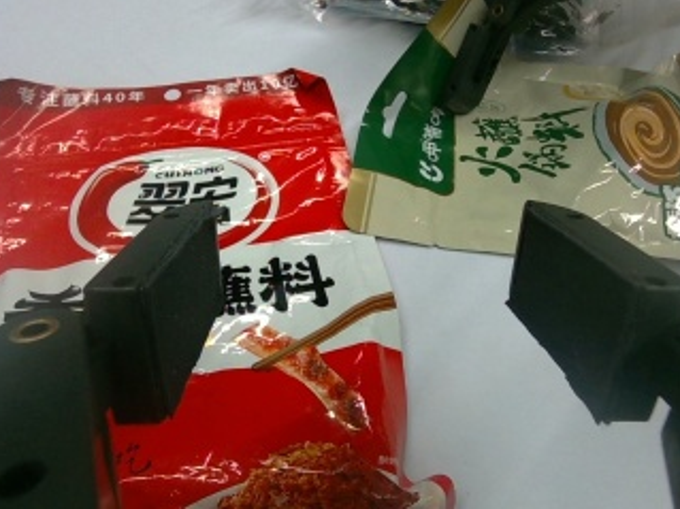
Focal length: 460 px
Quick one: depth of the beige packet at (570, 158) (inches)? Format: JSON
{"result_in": 8.3}
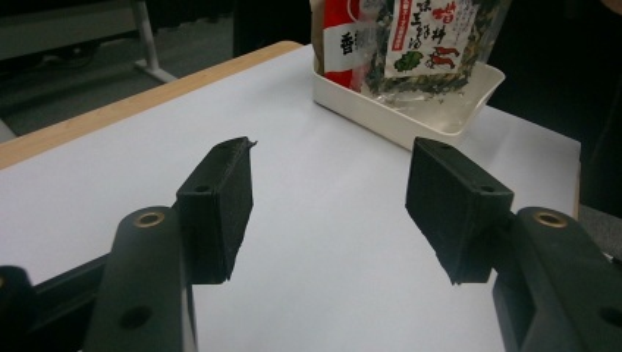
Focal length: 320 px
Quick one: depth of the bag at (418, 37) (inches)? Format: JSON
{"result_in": 14.9}
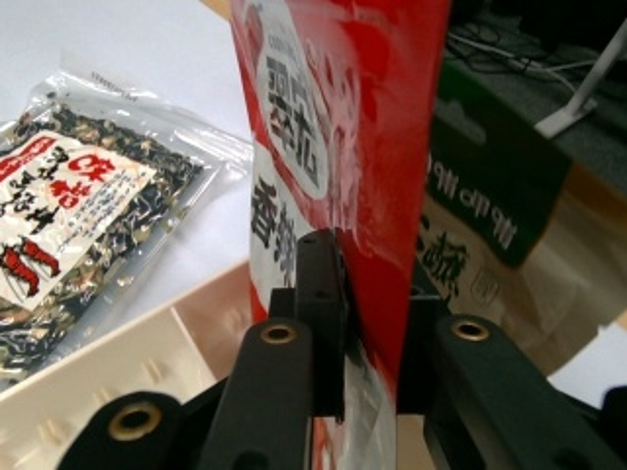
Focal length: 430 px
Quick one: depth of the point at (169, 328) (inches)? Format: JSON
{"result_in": 8.3}
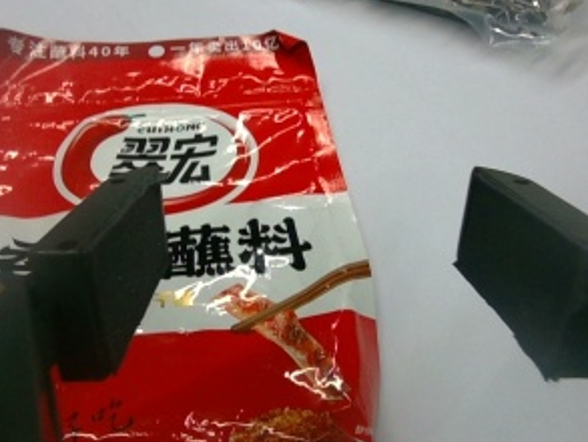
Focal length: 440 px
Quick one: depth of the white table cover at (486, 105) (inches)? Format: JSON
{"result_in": 9.2}
